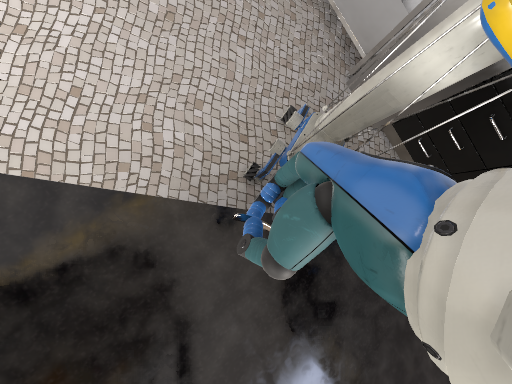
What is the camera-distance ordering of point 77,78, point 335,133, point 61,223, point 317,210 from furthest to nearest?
point 77,78 > point 335,133 > point 61,223 > point 317,210

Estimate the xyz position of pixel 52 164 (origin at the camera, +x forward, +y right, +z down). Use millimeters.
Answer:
(956, -1052, -142)

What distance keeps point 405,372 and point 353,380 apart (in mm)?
131

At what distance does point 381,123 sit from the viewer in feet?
4.843

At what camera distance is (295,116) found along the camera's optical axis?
3.405 feet

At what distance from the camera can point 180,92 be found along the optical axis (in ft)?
3.811

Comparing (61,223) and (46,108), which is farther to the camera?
(46,108)

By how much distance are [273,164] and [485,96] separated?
117.5 centimetres

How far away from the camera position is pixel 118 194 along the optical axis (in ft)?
0.915

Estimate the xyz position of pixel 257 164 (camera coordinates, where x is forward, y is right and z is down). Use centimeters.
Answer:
(116.6, 0.9, -17.3)

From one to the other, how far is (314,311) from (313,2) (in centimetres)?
215.2

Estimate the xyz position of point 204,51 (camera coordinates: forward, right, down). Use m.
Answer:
(1.227, -0.342, -0.932)

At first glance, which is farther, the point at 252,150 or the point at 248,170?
the point at 252,150

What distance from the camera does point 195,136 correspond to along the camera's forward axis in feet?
3.809

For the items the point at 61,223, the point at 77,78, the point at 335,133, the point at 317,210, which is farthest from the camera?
the point at 77,78

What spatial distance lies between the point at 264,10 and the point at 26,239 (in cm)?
185.4

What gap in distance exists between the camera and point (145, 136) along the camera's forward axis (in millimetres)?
1085

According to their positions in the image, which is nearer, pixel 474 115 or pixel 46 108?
pixel 46 108

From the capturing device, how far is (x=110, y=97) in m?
1.055

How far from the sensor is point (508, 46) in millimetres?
290

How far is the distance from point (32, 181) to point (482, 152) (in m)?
1.890

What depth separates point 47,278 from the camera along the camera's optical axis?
0.248m

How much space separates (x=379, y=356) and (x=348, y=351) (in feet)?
0.253
